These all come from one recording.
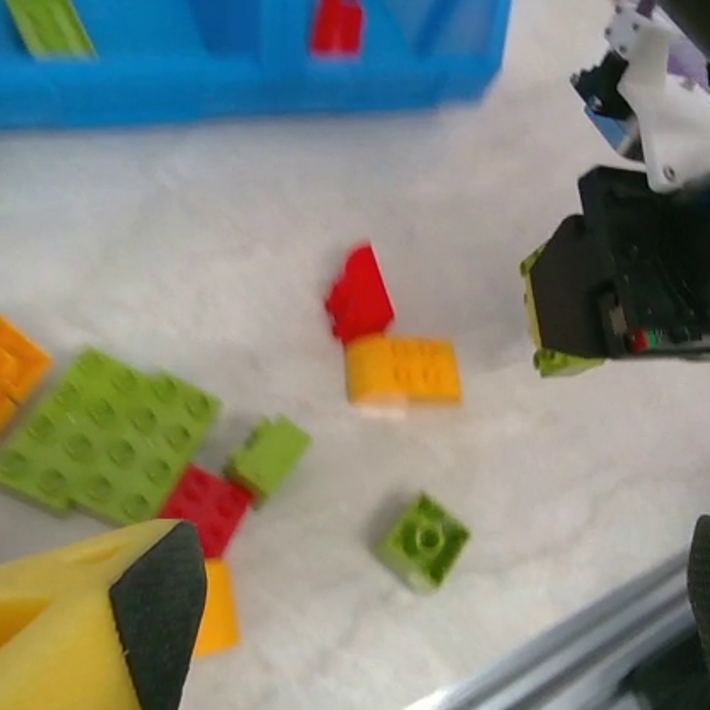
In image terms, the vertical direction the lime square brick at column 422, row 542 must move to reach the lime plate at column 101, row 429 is up.
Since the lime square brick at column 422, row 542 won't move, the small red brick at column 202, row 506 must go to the right in the image to meet it.
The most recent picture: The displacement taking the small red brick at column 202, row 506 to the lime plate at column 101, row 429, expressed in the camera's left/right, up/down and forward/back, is 4.1 centimetres to the left, 3.2 centimetres up and 0.3 centimetres back.
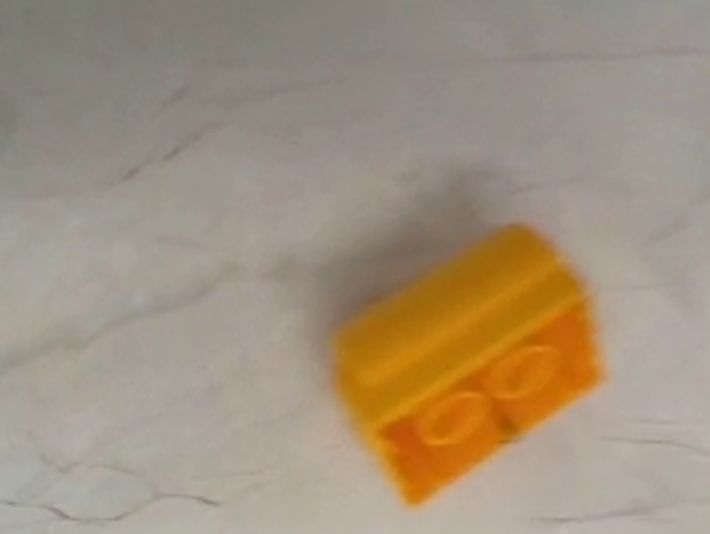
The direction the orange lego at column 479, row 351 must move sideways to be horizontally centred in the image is left.
